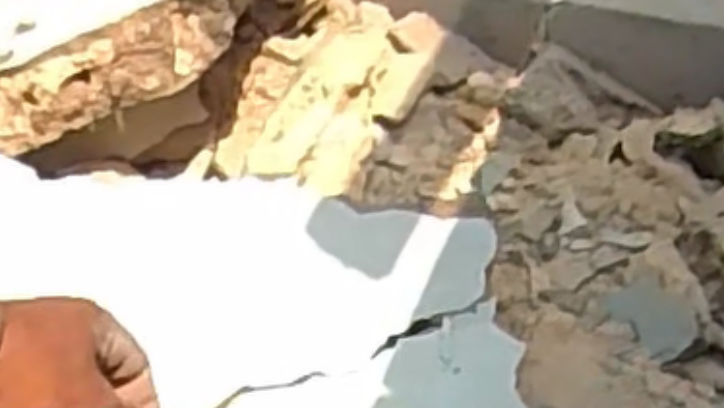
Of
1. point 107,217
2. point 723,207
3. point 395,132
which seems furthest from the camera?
point 395,132

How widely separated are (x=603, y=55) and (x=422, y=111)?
28.2cm

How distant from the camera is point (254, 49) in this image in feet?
5.600

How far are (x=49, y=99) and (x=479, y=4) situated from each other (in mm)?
685

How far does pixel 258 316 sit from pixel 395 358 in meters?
0.156

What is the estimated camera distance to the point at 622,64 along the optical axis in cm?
172.1

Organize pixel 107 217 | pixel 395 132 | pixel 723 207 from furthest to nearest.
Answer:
pixel 395 132 → pixel 723 207 → pixel 107 217

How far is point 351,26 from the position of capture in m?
1.765

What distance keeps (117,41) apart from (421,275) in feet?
1.383

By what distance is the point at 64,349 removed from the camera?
0.580 meters

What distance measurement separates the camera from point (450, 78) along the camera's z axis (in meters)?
1.701

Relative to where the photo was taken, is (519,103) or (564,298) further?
(519,103)

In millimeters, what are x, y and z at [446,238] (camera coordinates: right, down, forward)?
(94, 39, 1347)

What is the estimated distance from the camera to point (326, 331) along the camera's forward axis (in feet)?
4.292

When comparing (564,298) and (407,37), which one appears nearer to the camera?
(564,298)

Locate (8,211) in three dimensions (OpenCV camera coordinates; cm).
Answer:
(-37.6, 0.8, 131.3)

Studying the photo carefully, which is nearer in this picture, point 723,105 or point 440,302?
point 440,302

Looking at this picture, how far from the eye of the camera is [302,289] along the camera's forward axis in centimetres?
132.4

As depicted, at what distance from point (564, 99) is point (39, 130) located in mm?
720

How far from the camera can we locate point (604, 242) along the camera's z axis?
1.544 metres

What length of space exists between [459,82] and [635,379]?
20.45 inches

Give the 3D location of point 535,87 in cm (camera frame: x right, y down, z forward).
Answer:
(24.6, -16.5, 170.3)

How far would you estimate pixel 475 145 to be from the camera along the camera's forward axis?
1.660 metres
